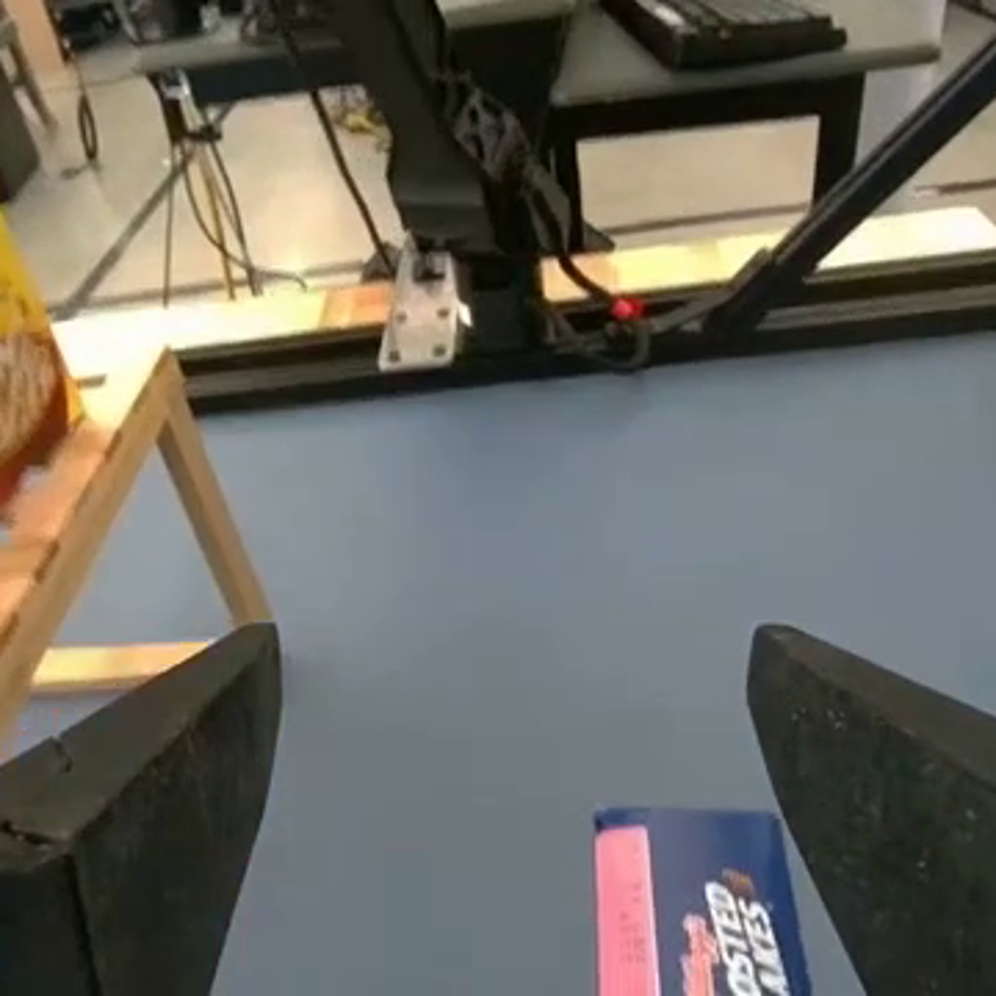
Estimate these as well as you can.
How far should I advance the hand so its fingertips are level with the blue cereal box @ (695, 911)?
43mm
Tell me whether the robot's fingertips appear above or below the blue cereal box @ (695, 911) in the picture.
Above
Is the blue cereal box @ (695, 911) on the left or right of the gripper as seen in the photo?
Right
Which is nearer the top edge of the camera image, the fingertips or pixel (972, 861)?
The fingertips
